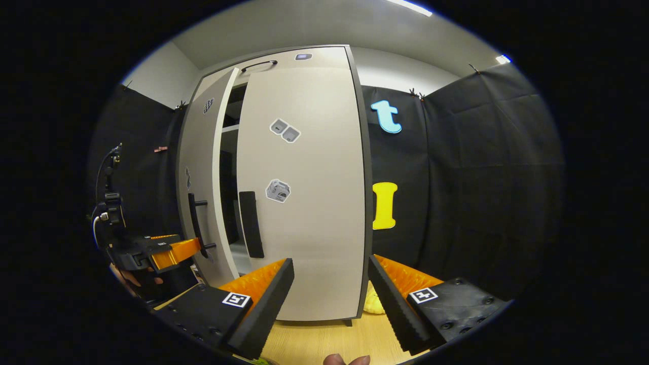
1. Estimate depth: point [385, 126]. Report lengths in mm.
~1008 millimetres
2. What distance separates point [418, 257] from point [378, 139]? Report lengths in mm.
~1072 millimetres
3. How far is point [381, 76] to point [385, 273]? Report lengths in mm.
~1723 millimetres
